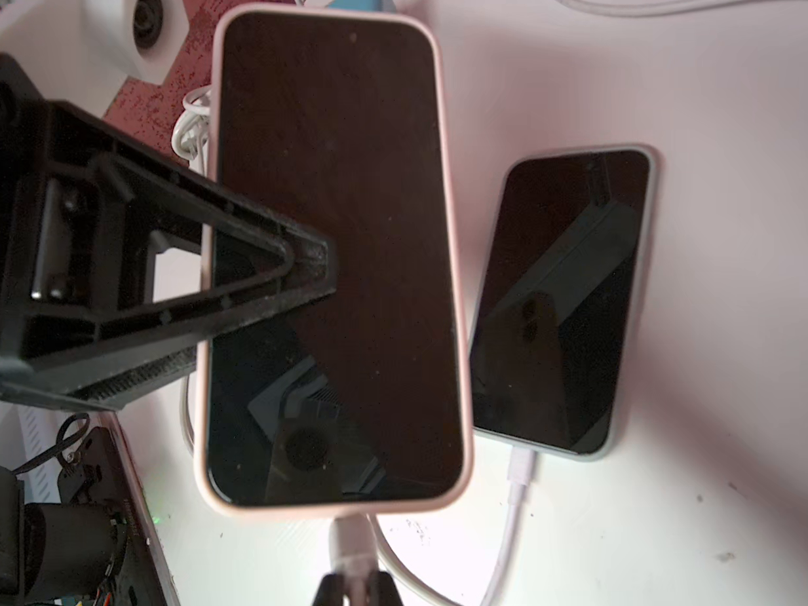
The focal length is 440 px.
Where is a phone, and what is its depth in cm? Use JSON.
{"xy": [571, 228], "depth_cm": 22.8}
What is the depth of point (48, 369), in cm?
9.6
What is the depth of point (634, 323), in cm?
21.0
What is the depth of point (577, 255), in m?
0.223
